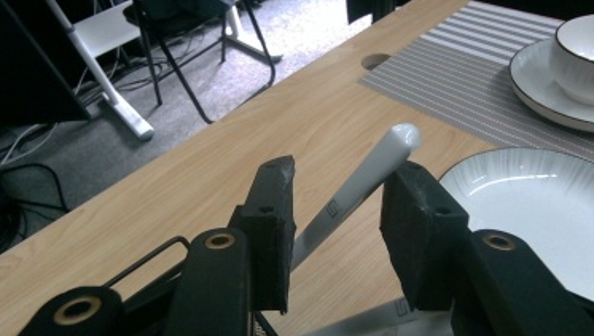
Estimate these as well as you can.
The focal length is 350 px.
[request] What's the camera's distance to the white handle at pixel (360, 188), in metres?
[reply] 0.095 metres
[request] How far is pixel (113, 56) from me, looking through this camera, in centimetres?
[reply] 187.0 centimetres
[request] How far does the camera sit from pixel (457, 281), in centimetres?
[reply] 7.3 centimetres
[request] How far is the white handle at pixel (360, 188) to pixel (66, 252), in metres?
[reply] 0.386 metres
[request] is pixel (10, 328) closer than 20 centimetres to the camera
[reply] No
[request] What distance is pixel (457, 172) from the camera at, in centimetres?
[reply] 31.2 centimetres
